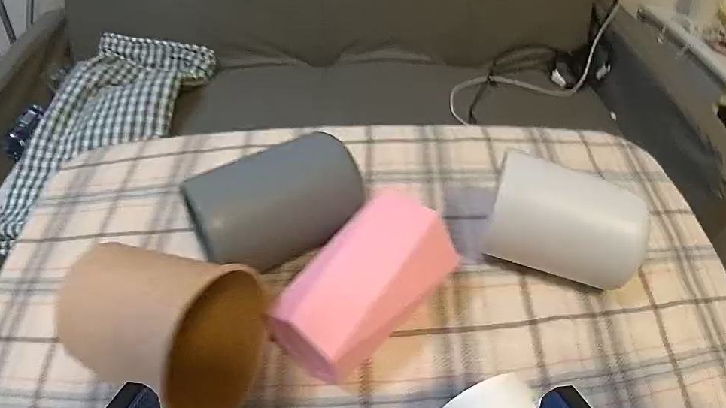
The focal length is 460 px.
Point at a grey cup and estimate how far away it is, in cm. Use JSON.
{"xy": [274, 201], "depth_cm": 25.4}
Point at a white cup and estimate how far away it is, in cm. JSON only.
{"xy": [568, 220], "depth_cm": 24.9}
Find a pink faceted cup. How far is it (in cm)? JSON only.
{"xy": [365, 285], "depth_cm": 22.5}
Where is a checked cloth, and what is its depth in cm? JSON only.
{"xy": [101, 104], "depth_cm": 70.7}
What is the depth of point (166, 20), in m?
0.819
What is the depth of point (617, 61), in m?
0.760
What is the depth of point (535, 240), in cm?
26.0
